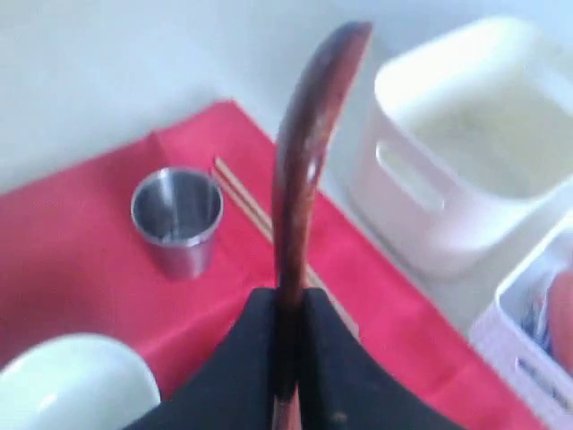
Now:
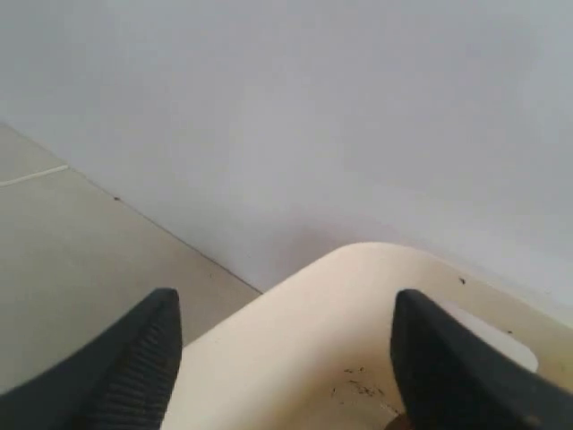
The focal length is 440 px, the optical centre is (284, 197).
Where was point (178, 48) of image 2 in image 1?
out of view
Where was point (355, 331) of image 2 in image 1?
[482, 94]
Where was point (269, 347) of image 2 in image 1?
[438, 86]
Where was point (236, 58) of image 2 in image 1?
out of view
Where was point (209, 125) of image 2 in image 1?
out of view
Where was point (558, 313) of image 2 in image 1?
out of view
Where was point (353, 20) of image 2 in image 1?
out of view
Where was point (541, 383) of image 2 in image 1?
on the gripper
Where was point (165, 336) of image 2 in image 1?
on the gripper
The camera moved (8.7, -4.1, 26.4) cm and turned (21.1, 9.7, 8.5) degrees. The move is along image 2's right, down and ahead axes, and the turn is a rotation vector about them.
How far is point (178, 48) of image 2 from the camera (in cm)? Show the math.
Match in image 1: out of view, so can't triangulate
Depth by eye ≈ 41.6 cm
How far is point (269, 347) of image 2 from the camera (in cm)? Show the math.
Match in image 1: (438, 86)
Lens distortion: small
Without the rotation = (438, 86) rotated by (-21.1, -9.7, -8.5) degrees = (350, 237)
Parallax in y = 237 − 347 = -110 px
Pixels from centre = 237 − 197 = 40 px
Depth = (focal length × move down − pixels from centre × move ahead) / parallax = (440 × (-4.1) − 40 × 26.4) / (-110) = (-1804 − 1056) / (-110) = -2860 / (-110) = 26.0 cm
